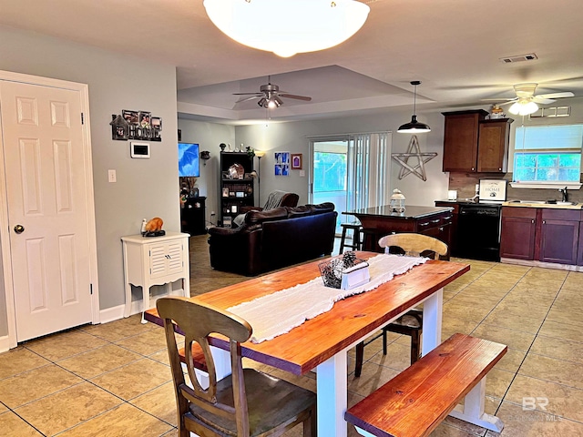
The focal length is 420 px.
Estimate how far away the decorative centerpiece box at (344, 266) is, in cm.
217.0
